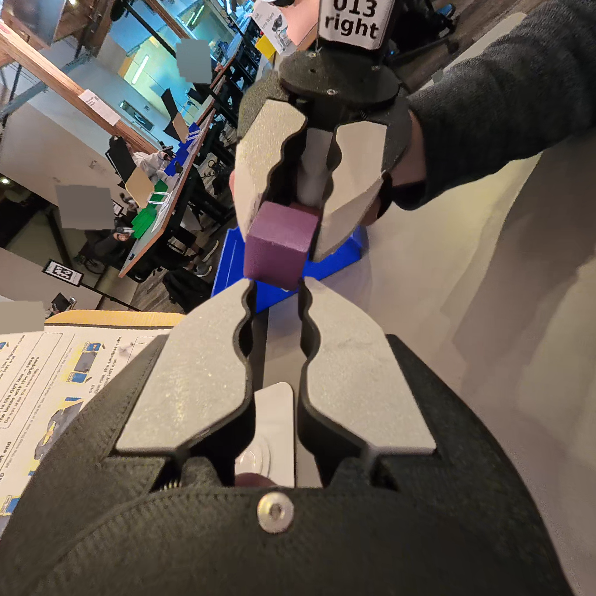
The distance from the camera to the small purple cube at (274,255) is 4.7 inches.
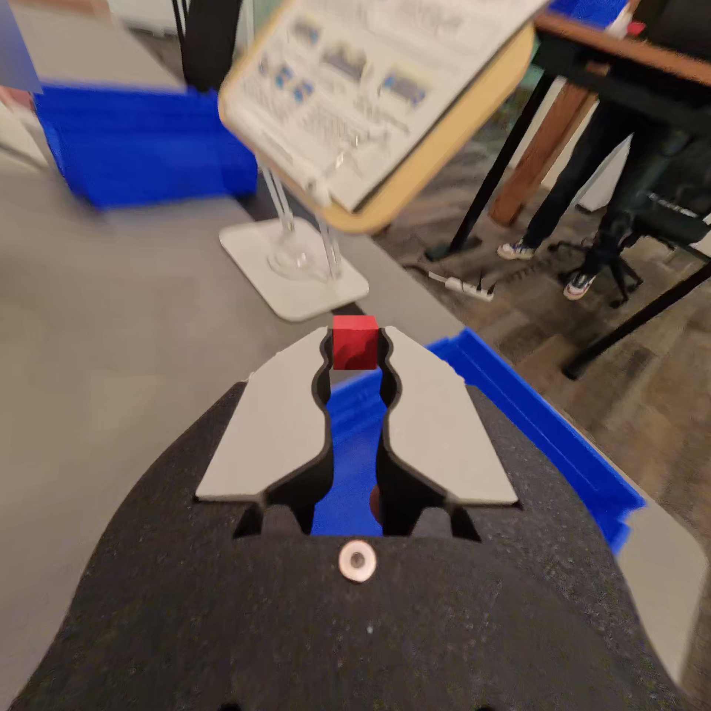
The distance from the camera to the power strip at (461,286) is 68.3 inches.
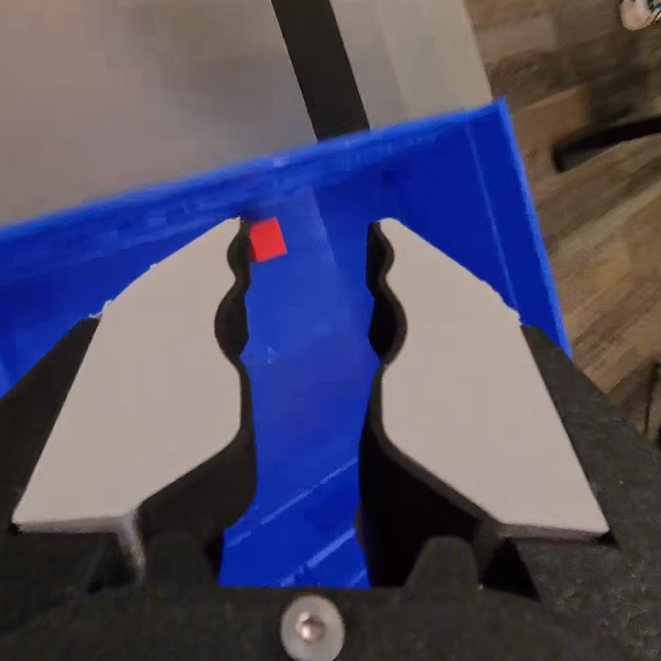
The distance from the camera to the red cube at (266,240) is 11.8 inches.
